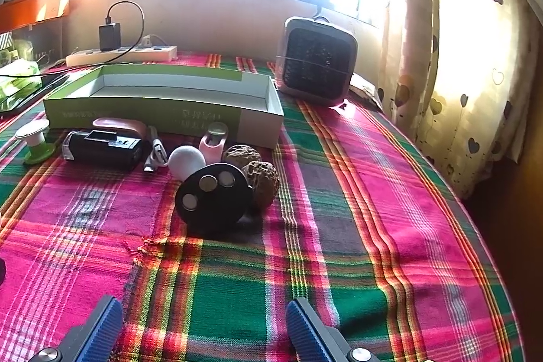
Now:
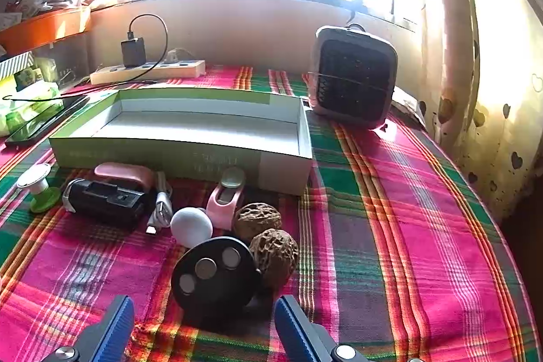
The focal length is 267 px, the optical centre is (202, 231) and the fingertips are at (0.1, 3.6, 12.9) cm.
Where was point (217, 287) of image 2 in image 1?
[215, 204]
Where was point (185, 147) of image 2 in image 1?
[175, 104]
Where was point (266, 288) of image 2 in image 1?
[254, 208]
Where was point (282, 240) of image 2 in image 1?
[267, 165]
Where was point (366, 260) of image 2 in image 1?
[334, 196]
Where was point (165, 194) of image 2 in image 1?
[159, 140]
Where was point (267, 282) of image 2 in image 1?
[257, 200]
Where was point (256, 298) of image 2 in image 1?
[246, 215]
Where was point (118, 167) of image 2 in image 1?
[114, 121]
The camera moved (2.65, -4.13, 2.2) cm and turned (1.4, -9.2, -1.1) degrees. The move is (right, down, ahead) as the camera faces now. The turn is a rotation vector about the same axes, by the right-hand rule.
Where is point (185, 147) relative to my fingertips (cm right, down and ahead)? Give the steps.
In image 1: (175, 104)
Lens distortion: significant, but it mostly cancels in the depth
With the camera's turn undone = (175, 104) rotated by (-1.4, 9.2, 1.1) degrees = (220, 112)
Parallax in x = 220 - 185 = 35 px
Pixels from centre = 220 - 202 = 18 px
Depth = (focal length × move right - pixels from centre × move ahead) / parallax = (267 × 2.65 - 18 × 2.2) / 35 = (707.55 - 39.6) / 35 = 667.95 / 35 = 19.1 cm
Right of the camera ≈ -1.3 cm
Down from the camera ≈ -6.2 cm
From the fingertips = (right, down, depth) - fingertips = (-1.3, -6.2, 19.1) - (0.1, 3.6, 12.9) = (-1.4, -9.8, 6.2) cm
Between the fingers? no
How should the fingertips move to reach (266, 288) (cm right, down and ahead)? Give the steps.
In image 1: (254, 208)
Lens distortion: small
With the camera's turn undone = (254, 208) rotated by (-1.4, 9.2, 1.1) degrees = (301, 215)
Parallax in y = 215 - 288 = -73 px
Pixels from centre = 215 - 231 = -16 px
Depth = (focal length × move down - pixels from centre × move ahead) / parallax = (267 × (-4.13) - (-16) × 2.2) / (-73) = (-1102.71 - (-35.2)) / (-73) = -1067.51 / (-73) = 14.6 cm
Right of the camera ≈ 3.6 cm
Down from the camera ≈ 3.2 cm
From the fingertips = (right, down, depth) - fingertips = (3.6, 3.2, 14.6) - (0.1, 3.6, 12.9) = (3.5, -0.4, 1.7) cm
Between the fingers? no
